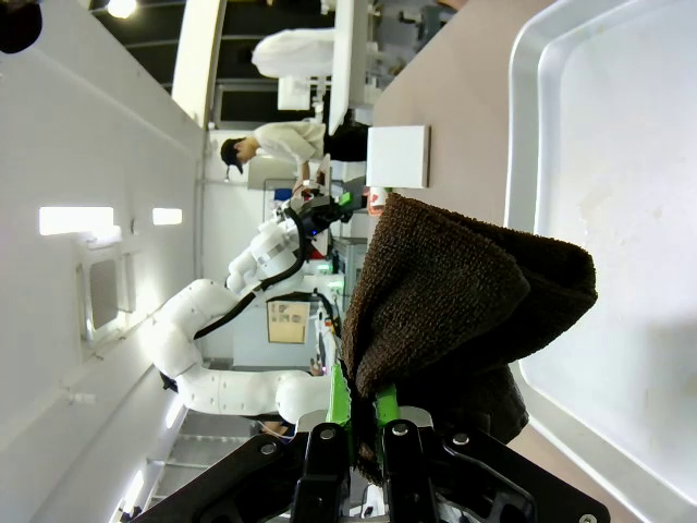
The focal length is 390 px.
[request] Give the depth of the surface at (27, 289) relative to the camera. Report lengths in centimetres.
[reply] 178.9 centimetres
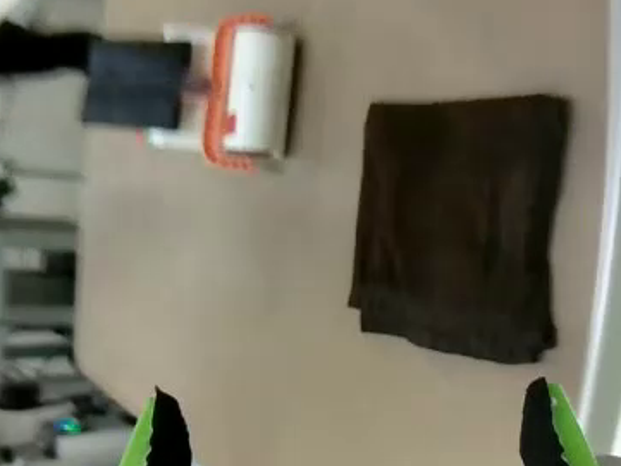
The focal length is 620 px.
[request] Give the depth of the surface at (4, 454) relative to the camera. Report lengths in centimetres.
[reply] 210.8 centimetres
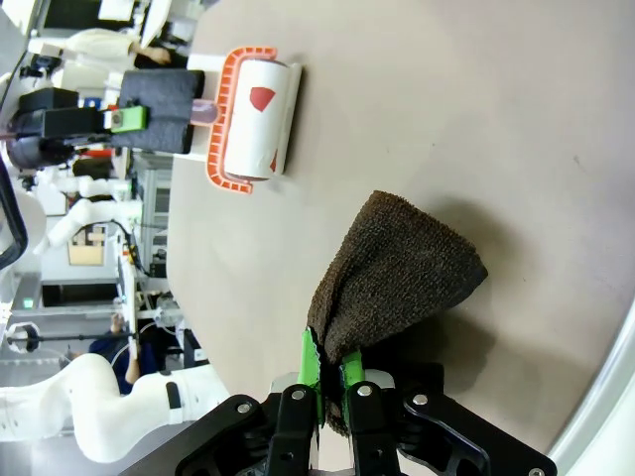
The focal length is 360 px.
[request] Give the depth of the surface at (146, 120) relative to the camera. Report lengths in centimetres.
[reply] 32.3 centimetres
